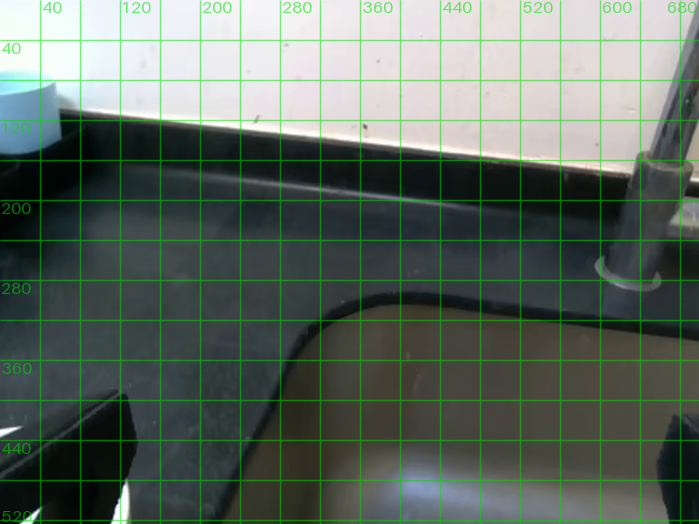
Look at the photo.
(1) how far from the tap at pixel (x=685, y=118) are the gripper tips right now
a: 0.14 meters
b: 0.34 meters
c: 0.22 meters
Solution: b
